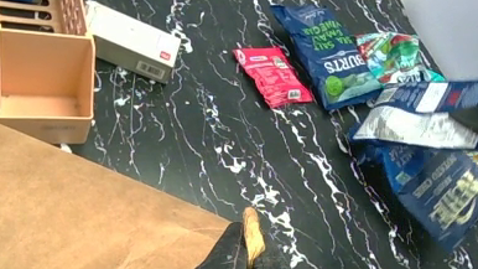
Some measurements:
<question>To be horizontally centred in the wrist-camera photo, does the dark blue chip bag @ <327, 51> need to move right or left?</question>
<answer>Left.</answer>
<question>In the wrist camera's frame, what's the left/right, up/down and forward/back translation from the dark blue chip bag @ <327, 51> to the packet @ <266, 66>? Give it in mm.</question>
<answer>93 mm to the left, 33 mm down and 44 mm back.</answer>
